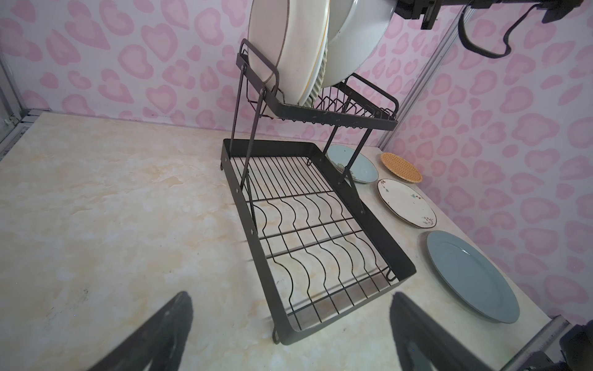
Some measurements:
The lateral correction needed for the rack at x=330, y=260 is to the right.
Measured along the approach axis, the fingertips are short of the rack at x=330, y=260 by 25.7 centimetres.
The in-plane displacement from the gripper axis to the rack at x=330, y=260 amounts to 9.1 centimetres right and 23.6 centimetres down.
